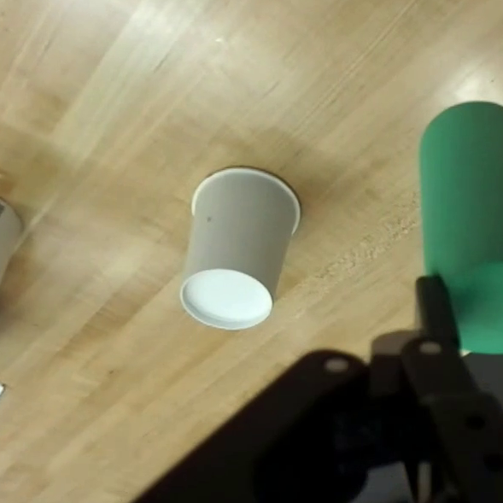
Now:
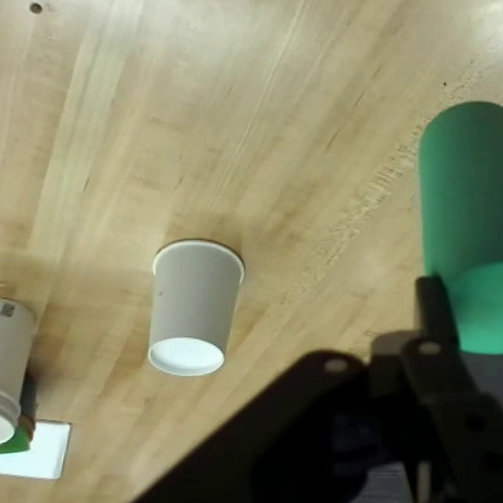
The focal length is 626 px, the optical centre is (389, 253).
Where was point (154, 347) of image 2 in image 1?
[191, 279]
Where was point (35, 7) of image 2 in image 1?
out of view
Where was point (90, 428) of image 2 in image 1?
[27, 397]
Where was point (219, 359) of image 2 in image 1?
[264, 311]
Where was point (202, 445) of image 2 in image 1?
on the gripper
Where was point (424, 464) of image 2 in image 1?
on the gripper
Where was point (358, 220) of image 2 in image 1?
hidden
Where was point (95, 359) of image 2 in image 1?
[72, 303]
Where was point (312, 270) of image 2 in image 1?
[374, 240]
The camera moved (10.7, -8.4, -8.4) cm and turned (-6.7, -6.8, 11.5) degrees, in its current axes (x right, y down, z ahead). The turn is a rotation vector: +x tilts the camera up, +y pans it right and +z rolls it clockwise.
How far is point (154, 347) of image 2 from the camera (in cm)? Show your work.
Match in image 1: (191, 279)
Lens distortion: small
Without the rotation = (191, 279) rotated by (6.7, 6.8, -11.5) degrees = (272, 237)
Parallax in x = 272 - 154 = 118 px
Pixels from centre = 272 - 389 = -117 px
Depth = (focal length · move right - pixels from centre · move ahead) / parallax = (626 · 10.7 - (-117) · (-8.4)) / 118 = (6698.2 - 982.8) / 118 = 5715.4 / 118 = 48.4 cm
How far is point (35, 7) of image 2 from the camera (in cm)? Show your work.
Match in image 1: out of view, so can't triangulate
Depth ≈ 36.9 cm
